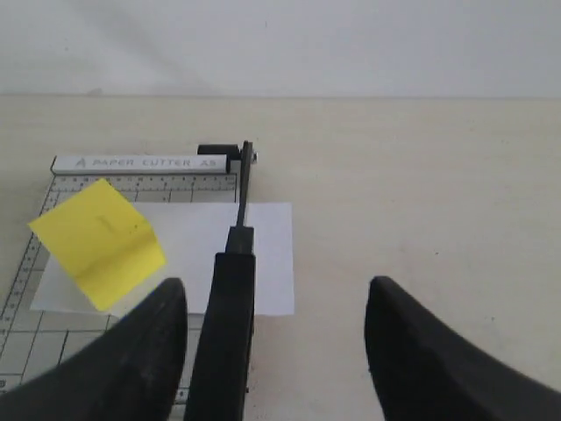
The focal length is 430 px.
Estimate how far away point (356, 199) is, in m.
0.456
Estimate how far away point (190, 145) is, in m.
0.504
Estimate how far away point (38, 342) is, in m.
0.319
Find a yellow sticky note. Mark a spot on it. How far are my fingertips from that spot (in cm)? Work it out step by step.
Where the fingertips would meet: pixel (277, 306), depth ≈ 12.0 cm
Yellow sticky note: pixel (102, 242), depth ≈ 30.3 cm
Forward = object depth − fingertip depth = 30.3 − 12.0 = 18.3 cm
Right of the fingertips ≈ -12.3 cm
Down from the fingertips ≈ 0.4 cm
Distance = √(forward² + right² + down²) = √(18.3² + (-12.3)² + 0.4²) = 22.1 cm
